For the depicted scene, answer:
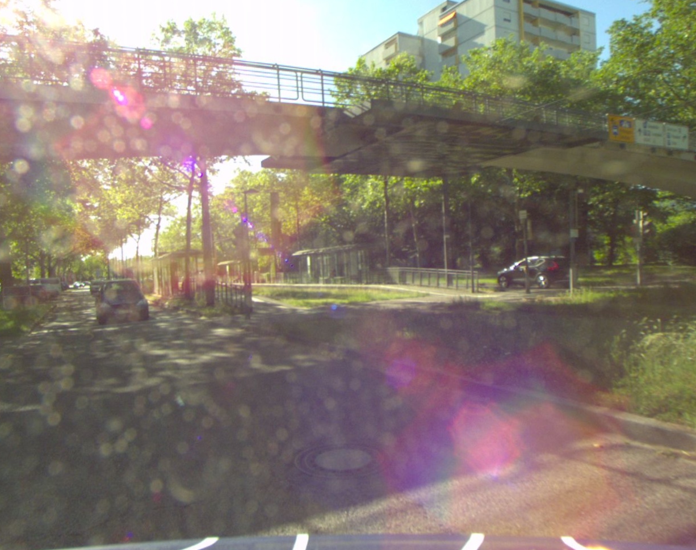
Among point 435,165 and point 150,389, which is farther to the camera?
point 435,165

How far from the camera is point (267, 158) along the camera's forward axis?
15.3m

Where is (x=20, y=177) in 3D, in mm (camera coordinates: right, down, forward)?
(-13383, -3960, 19885)

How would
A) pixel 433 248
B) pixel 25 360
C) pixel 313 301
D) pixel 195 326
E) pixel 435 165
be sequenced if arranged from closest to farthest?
pixel 25 360 < pixel 195 326 < pixel 435 165 < pixel 313 301 < pixel 433 248

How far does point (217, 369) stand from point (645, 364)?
633cm

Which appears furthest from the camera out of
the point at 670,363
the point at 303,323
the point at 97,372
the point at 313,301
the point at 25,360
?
the point at 313,301

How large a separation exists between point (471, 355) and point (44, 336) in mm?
14011

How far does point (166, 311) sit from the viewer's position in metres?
22.6

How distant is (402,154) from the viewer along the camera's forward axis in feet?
53.9

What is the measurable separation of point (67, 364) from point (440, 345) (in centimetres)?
748

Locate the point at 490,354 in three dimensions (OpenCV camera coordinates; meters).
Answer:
(2.13, 1.22, 8.15)

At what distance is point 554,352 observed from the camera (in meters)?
7.22

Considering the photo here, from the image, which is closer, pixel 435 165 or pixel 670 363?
pixel 670 363

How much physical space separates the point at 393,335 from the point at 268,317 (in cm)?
795

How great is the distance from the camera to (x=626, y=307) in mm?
14497

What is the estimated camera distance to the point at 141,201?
123 ft

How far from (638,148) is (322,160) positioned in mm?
12751

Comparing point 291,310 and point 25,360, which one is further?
point 291,310

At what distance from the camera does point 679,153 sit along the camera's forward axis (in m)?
22.9

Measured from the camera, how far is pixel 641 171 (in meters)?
23.6

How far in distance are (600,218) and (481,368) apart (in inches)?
1711

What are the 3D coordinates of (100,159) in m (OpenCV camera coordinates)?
(-6.30, -2.91, 12.56)

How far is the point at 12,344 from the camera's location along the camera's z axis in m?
14.0
